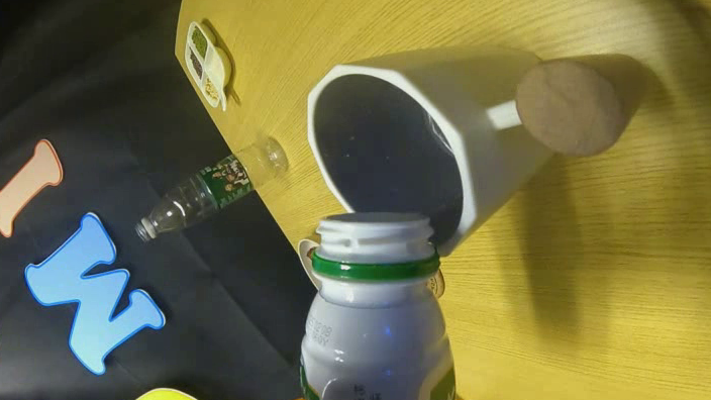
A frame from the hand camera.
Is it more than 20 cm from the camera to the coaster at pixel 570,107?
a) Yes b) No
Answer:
b
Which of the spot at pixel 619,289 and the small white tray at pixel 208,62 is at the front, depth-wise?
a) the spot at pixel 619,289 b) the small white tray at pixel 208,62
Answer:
a
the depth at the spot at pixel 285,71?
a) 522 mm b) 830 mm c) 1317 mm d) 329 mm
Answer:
d
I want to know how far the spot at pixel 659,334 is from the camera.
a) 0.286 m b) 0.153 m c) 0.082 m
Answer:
b
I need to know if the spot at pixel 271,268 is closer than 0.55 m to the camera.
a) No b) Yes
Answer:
a
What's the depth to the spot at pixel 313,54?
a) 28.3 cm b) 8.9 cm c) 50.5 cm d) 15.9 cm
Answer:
a
